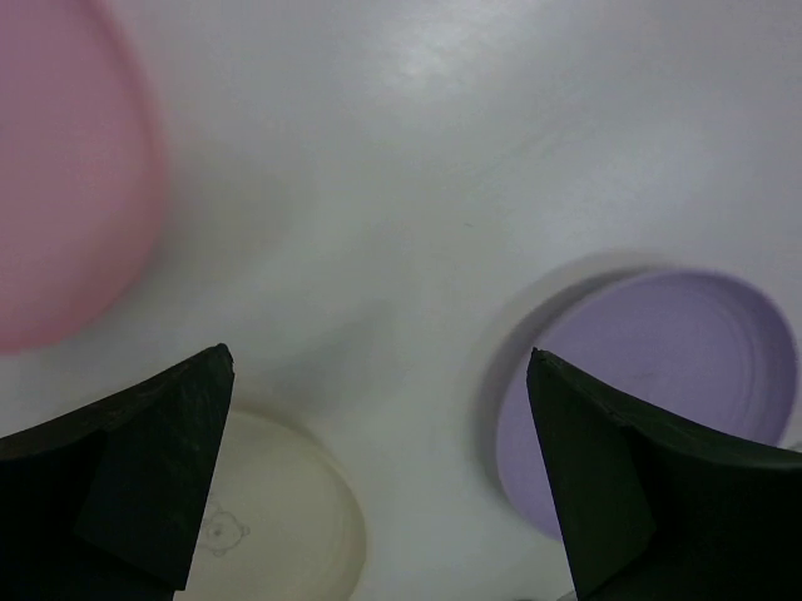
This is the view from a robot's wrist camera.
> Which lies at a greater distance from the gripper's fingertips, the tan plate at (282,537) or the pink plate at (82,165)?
the tan plate
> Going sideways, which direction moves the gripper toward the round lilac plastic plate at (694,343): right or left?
right
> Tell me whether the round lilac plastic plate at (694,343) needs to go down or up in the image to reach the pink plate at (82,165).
up
